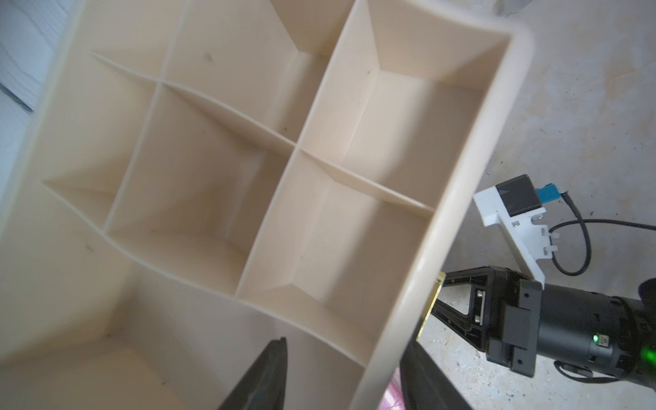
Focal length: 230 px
What depth does the camera see the surface at column 345, row 47 at? Use cm. Digits only. 8.4
camera to the surface at column 488, row 105 distance pls
Use cm. Digits only. 6.9
How far is the surface at column 413, row 264 away from the surface at column 457, row 397? Use cm. Digits only. 3.5
Tell me how far into the scene the surface at column 413, row 264 sits, measured from the camera. Use cm. Digits only. 7.2
Which object, the surface at column 325, row 106 or the surface at column 467, row 369, has more distance to the camera? surface at column 467, row 369
Which has the lower depth value, the surface at column 338, row 123 or the surface at column 457, row 397? surface at column 457, row 397
Taking depth into account, what's the distance between the surface at column 488, row 105 and the surface at column 467, row 369? Use cm. Digits only. 31.2
